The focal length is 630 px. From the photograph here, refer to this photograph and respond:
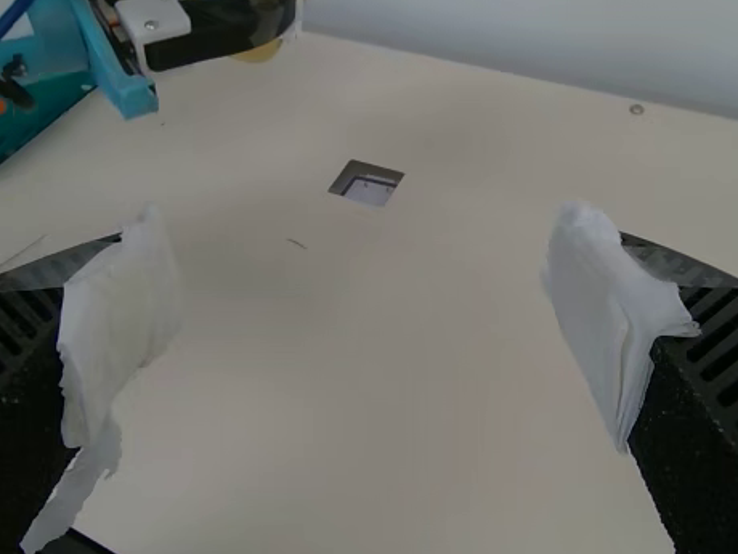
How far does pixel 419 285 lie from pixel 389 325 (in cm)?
4.8

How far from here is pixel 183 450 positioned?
47.8 cm

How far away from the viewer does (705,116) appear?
635 millimetres

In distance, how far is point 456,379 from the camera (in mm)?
487

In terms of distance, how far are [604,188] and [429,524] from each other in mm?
350

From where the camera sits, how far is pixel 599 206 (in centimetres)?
57.3

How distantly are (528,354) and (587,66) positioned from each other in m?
0.393

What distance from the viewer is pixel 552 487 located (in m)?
0.429

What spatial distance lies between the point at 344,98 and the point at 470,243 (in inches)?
10.17

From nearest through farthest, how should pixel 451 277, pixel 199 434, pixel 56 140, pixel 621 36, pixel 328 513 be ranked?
pixel 328 513 → pixel 199 434 → pixel 451 277 → pixel 621 36 → pixel 56 140

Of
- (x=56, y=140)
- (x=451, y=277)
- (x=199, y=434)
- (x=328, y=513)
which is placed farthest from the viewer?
(x=56, y=140)

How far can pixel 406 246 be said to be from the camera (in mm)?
572

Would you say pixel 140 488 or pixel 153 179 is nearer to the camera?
pixel 140 488

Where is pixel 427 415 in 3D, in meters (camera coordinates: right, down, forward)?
(0.044, 0.103, 0.472)

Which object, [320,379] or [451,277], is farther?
[451,277]

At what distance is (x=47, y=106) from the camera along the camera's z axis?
736 millimetres

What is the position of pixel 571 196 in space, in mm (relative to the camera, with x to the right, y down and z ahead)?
(192, -76, 585)

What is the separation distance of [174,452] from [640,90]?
60.8 centimetres

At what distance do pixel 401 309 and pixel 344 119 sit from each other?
0.862 ft

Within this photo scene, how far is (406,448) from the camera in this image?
458 mm

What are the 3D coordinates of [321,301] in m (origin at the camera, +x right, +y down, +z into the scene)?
(-0.040, 0.020, 0.546)

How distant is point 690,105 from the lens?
67.7cm
